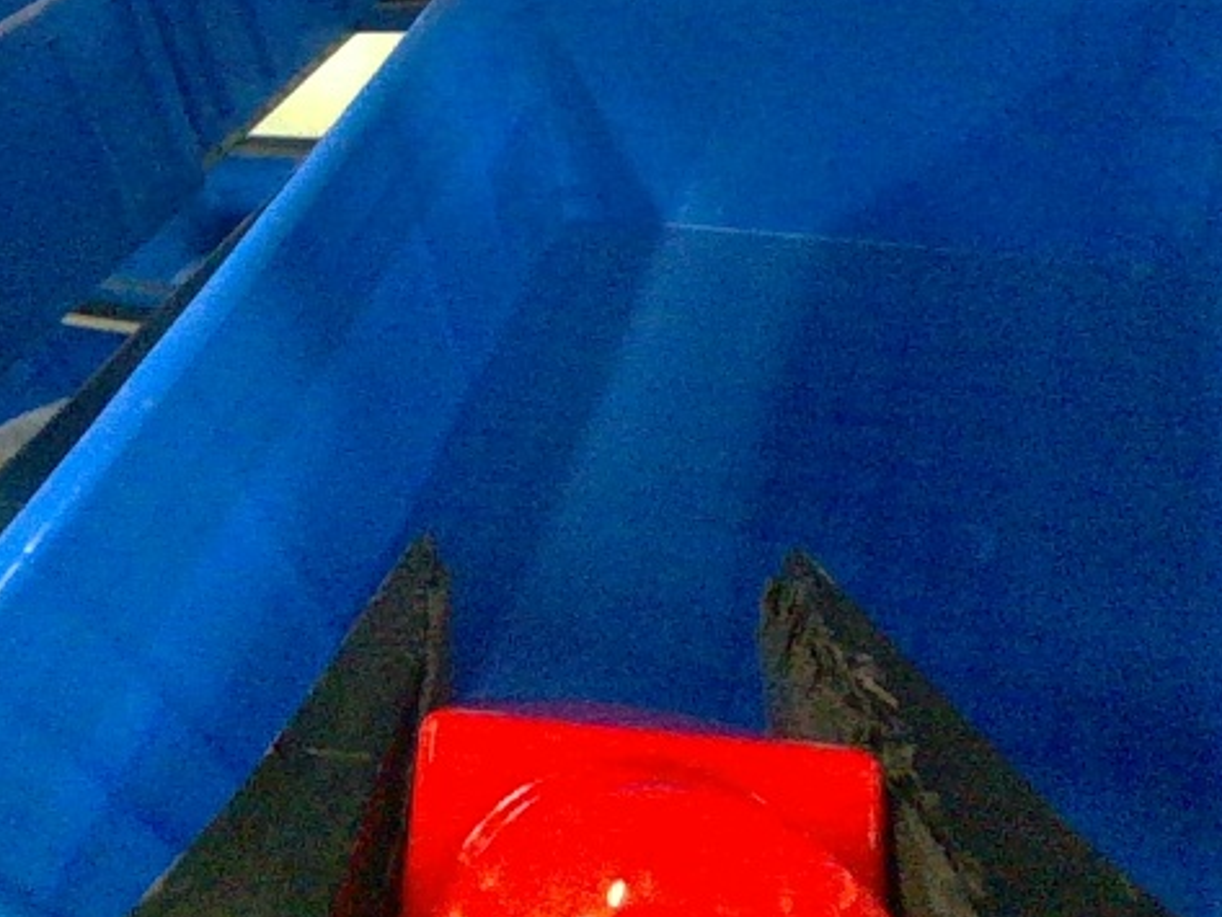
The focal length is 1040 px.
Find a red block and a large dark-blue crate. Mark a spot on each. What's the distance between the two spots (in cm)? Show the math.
Red block: at (647, 845), depth ≈ 6.3 cm
Large dark-blue crate: at (313, 368), depth ≈ 36.5 cm
Offset in the image plane ≈ 8.0 cm
Depth offset = 36.5 - 6.3 = 30.2 cm
Distance = √(offset in the image plane² + depth offset²) = √(8.0² + 30.2²) = 31.2 cm
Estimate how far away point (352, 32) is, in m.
0.973
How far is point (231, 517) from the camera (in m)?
0.328
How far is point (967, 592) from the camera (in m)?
0.383
